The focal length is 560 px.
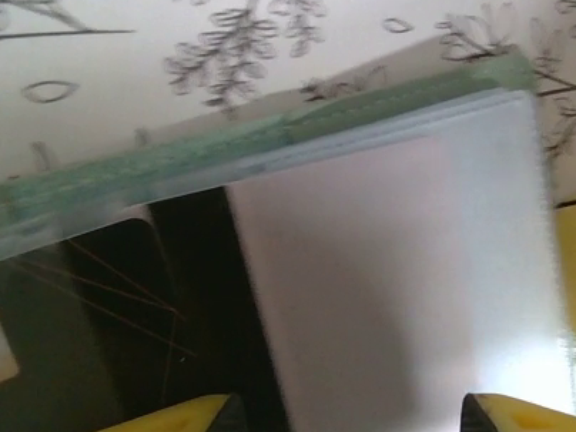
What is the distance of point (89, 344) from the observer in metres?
0.085

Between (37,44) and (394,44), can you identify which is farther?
(394,44)

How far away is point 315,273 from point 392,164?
0.023 meters

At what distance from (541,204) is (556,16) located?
0.043 m

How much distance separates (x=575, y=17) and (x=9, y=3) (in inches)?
4.40

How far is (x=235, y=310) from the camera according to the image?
0.092 m

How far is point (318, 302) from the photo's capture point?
0.314 feet

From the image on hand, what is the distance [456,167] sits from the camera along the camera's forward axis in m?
0.099

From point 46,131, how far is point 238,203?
30 millimetres

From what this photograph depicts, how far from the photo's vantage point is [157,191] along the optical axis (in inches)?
3.42

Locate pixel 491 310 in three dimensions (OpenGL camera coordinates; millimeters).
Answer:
(40, -18, -106)

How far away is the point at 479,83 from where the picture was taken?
0.364ft

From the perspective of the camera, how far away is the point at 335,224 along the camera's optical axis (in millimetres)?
94

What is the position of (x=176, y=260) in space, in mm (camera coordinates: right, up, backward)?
(-17, -7, -88)

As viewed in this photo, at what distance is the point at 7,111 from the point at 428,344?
0.080 m

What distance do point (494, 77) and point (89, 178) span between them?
81mm

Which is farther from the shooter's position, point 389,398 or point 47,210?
point 389,398

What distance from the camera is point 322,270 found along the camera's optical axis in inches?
3.74

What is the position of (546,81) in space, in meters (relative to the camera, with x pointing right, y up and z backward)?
(0.058, 0.030, -0.119)

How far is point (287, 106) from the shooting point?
3.87 inches

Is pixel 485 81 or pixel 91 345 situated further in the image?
pixel 485 81
